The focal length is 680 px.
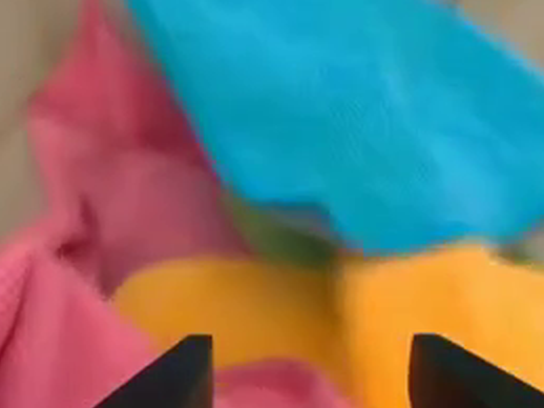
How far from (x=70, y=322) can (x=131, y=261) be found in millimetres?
114

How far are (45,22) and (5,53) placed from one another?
0.03 m

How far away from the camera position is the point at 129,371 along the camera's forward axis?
14.0 centimetres

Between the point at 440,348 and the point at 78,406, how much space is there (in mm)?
77

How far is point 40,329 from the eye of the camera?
5.57 inches

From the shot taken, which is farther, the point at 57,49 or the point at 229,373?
the point at 57,49

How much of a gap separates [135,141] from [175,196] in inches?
1.41

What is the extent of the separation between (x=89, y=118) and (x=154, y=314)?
0.456 ft

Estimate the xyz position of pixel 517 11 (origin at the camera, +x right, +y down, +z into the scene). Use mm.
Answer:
(149, -116, 423)

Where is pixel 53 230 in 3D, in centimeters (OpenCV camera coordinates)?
(-7.5, 0.9, 23.3)

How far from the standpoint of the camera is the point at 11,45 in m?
0.33

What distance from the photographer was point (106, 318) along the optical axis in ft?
0.48

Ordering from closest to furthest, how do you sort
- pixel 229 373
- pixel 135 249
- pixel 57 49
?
pixel 229 373 → pixel 135 249 → pixel 57 49

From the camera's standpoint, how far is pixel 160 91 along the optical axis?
0.31 metres

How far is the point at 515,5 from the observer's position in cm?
42.7

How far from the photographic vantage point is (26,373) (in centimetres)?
13.8

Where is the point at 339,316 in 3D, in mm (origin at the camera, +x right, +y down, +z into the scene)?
(19, 33, 195)

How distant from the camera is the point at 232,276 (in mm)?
209

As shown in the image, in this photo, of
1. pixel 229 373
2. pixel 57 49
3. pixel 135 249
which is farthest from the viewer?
pixel 57 49

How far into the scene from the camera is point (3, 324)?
0.14 m

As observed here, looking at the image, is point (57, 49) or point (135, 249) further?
point (57, 49)

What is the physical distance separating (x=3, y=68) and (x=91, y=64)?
0.04 metres
